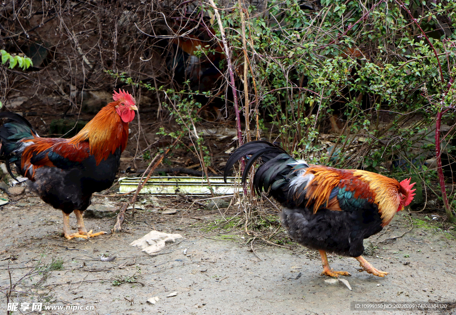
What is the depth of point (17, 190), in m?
6.62
